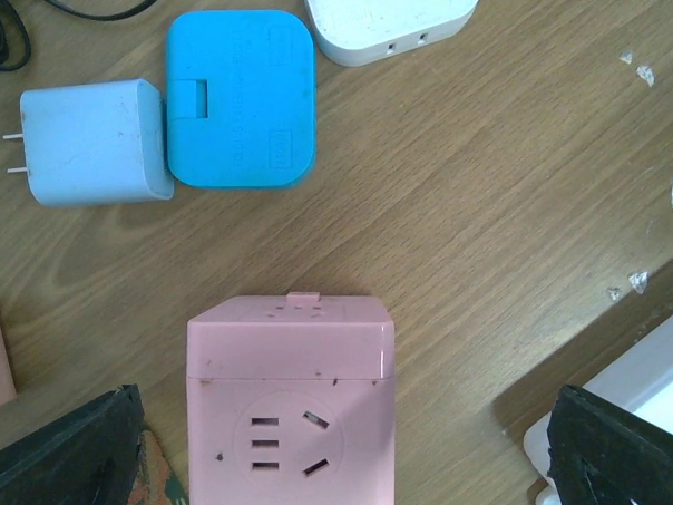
32 centimeters — is the spot at (x=635, y=122) closer than that to the camera? Yes or no? yes
Camera distance of the spot at (x=130, y=292)? Answer in centimetres. A rough figure will do. 18 centimeters
What is the depth value of the spot at (x=110, y=222)? Answer in centimetres. A rough figure will do. 18 centimeters
